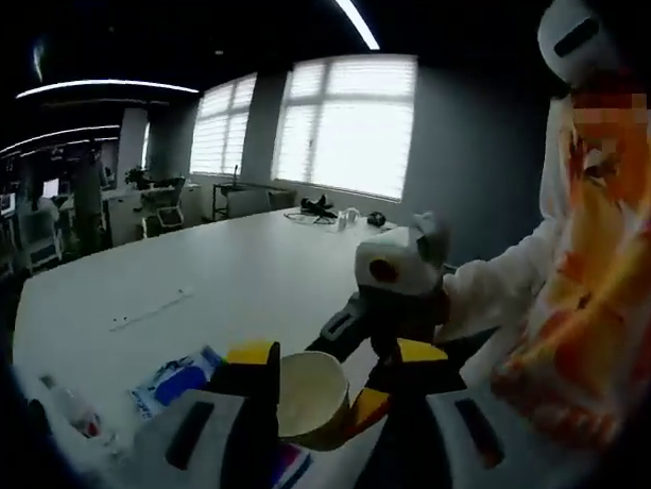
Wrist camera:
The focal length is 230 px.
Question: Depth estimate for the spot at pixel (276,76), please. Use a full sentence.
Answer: The estimated depth of the spot at pixel (276,76) from the camera is 2.526 m.

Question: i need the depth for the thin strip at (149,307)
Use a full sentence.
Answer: The distance from the camera to the thin strip at (149,307) comes out to 0.436 m.

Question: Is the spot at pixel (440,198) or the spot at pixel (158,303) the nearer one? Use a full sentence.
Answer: In this photo, of the spot at pixel (440,198) and the spot at pixel (158,303), the one closer to the camera is the spot at pixel (158,303).

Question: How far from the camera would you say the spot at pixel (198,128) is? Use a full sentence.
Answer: The estimated depth of the spot at pixel (198,128) from the camera is 3.646 m.

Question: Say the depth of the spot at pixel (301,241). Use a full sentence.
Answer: The spot at pixel (301,241) appears at a camera distance of 1.093 m.

